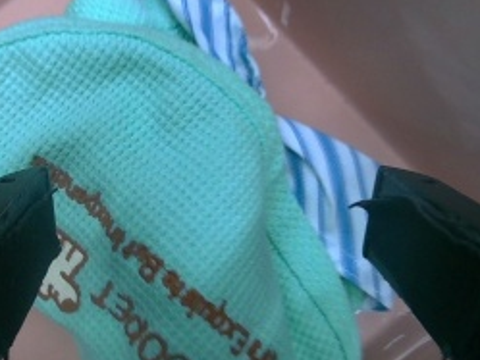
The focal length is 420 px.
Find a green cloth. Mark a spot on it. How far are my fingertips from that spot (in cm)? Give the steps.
Where the fingertips would meet: pixel (218, 204), depth ≈ 11.2 cm
Green cloth: pixel (159, 187), depth ≈ 11.9 cm
Forward = object depth - fingertip depth = 11.9 - 11.2 = 0.7 cm
Right of the fingertips ≈ -1.6 cm
Down from the fingertips ≈ -0.4 cm
Distance = √(forward² + right² + down²) = √(0.7² + (-1.6)² + (-0.4)²) = 1.8 cm
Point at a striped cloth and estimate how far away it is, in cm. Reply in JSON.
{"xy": [322, 172], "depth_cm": 14.3}
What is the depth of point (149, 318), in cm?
11.7
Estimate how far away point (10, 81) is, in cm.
12.7
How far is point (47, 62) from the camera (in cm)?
12.4
